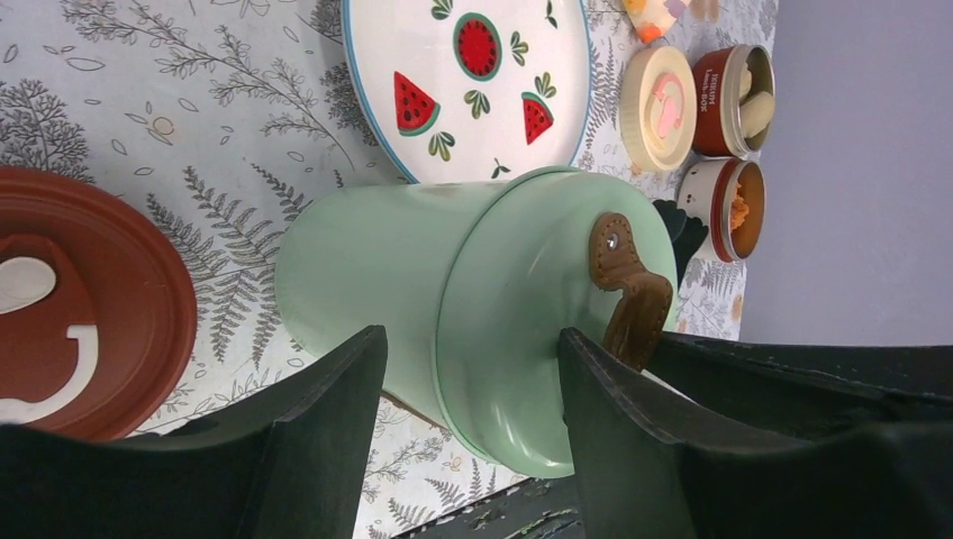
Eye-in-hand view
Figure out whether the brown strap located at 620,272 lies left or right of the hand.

Right

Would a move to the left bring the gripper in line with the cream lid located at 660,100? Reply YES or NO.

NO

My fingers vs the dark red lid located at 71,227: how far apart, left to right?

14.9 cm left

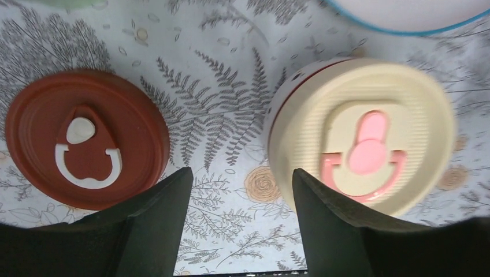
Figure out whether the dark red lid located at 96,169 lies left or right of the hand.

Left

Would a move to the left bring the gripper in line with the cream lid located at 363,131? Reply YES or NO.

NO

